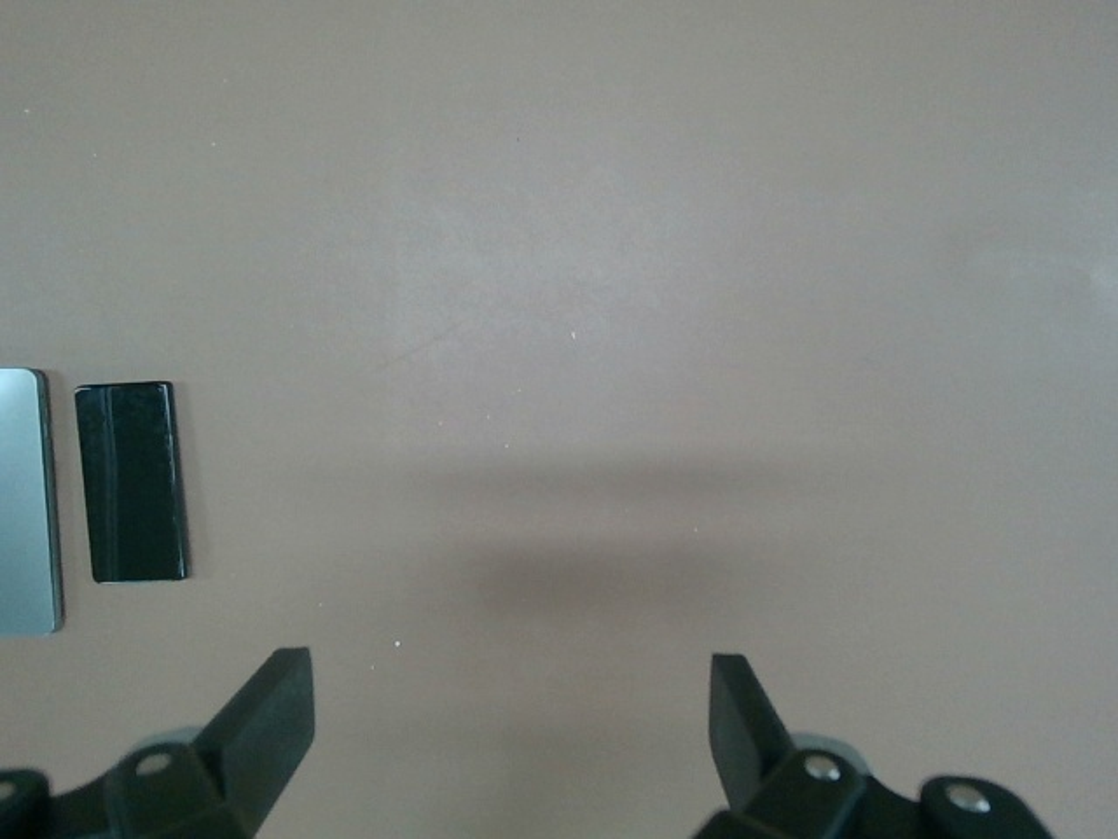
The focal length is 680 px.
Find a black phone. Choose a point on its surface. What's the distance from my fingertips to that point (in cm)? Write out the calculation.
Where the fingertips would meet: pixel (518, 668), depth ≈ 16.4 cm
Black phone: pixel (133, 481), depth ≈ 52.6 cm
Ahead = object depth − fingertip depth = 52.6 − 16.4 = 36.2 cm
Right of the fingertips ≈ -32.6 cm
Down from the fingertips ≈ -1.3 cm
Straight-line distance = √(ahead² + right² + down²) = √(36.2² + (-32.6)² + (-1.3)²) = 48.7 cm
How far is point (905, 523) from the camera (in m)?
0.537
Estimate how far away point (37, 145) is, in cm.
50.5
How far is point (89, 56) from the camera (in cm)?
49.9
